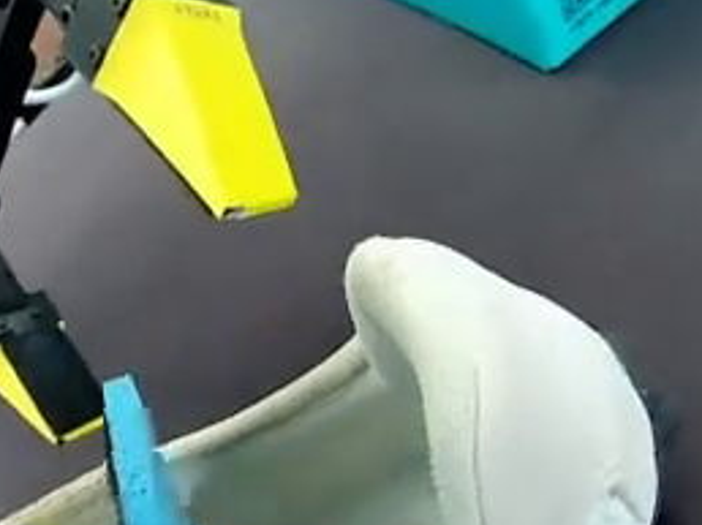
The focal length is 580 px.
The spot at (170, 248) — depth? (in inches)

12.9 inches

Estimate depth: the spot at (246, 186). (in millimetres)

91 millimetres

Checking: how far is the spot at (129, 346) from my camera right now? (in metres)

0.297 metres

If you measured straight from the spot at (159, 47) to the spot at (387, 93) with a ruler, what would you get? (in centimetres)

22.9 centimetres

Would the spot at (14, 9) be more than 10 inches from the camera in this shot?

no

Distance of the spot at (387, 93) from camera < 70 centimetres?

yes

